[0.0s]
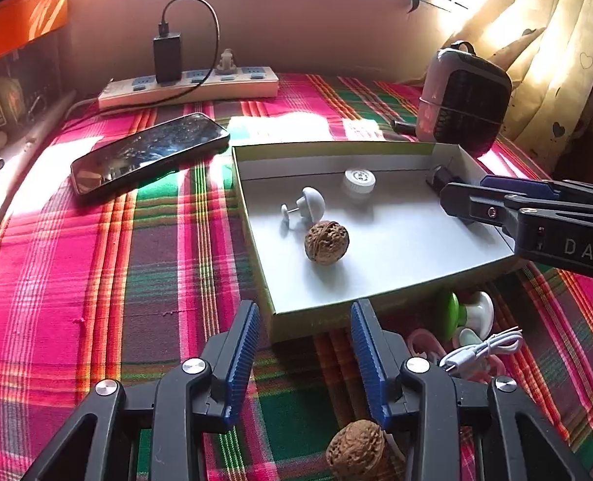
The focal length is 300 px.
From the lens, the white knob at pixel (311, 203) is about 20.9 cm away.
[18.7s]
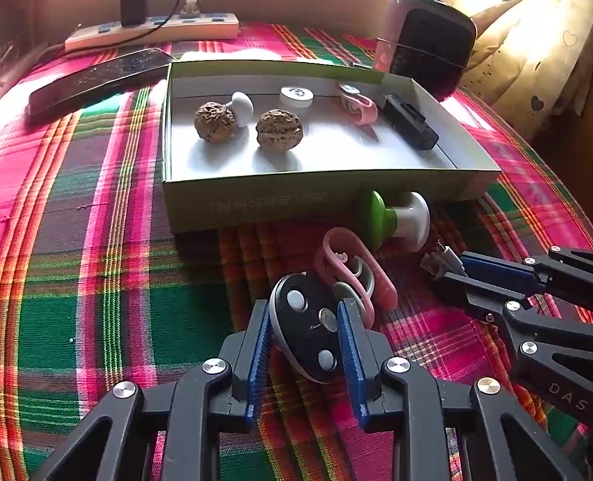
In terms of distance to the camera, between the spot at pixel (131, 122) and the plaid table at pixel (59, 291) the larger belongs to the spot at pixel (131, 122).
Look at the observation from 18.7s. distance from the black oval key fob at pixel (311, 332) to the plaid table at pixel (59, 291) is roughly 12.2 cm
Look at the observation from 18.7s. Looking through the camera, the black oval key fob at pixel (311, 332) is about 10.6 cm away.
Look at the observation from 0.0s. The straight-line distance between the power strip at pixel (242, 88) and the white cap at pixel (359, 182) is 23.7 cm.
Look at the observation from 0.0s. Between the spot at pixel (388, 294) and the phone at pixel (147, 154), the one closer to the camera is the spot at pixel (388, 294).
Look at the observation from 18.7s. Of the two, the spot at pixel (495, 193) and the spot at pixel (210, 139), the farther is the spot at pixel (495, 193).
